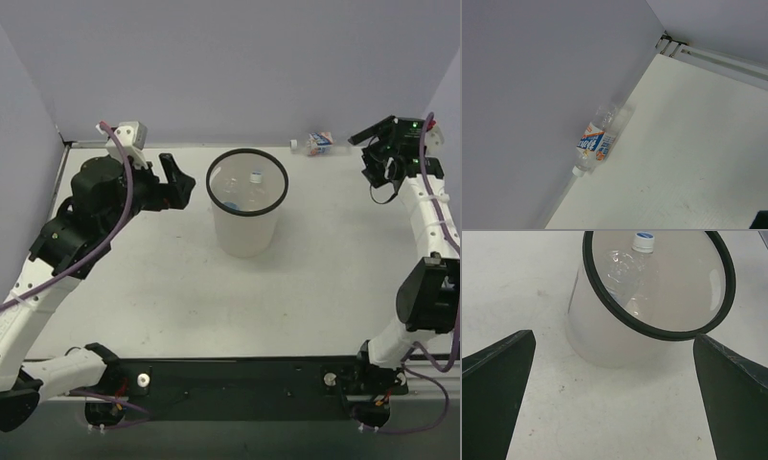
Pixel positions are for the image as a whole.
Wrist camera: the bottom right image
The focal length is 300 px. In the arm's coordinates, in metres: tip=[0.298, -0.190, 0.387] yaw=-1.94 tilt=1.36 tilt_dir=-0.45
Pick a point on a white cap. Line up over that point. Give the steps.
White cap: at (643, 244)
Going straight down, the gripper lands at: (539, 414)
Gap right in the picture: about 0.099 m
Gap up in the picture: about 0.216 m
Picture right, in the arm's axes = (cos(yaw), sin(yaw)) = (cos(-1.94), sin(-1.94)) = (-0.361, -0.933)
Picture up, in the arm's axes = (-sin(yaw), cos(yaw)) = (0.933, -0.361)
Move = gap right * picture right + gap up * picture up = 0.099 * (-0.361, -0.933) + 0.216 * (0.933, -0.361) = (0.166, -0.170) m
Target = tip + move = (0.298, -0.190) + (0.166, -0.170) = (0.464, -0.360) m
Length of the move = sqrt(0.166^2 + (-0.170)^2) = 0.238 m
Lined up to begin with (within 0.02 m)? 0.238 >= 0.02, so no
